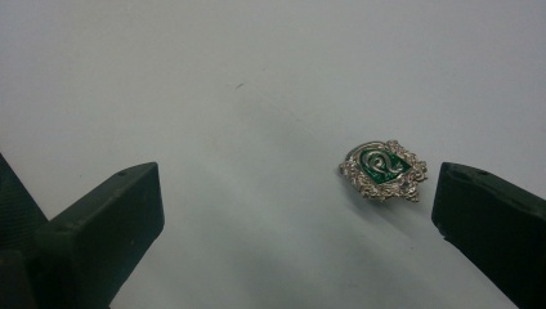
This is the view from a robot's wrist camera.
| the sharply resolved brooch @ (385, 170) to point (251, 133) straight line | 7cm |
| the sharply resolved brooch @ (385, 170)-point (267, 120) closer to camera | The sharply resolved brooch @ (385, 170) |
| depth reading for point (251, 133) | 15cm |
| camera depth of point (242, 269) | 12cm |
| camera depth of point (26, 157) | 15cm |
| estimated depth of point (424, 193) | 13cm |
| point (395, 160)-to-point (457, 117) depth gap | 2cm |
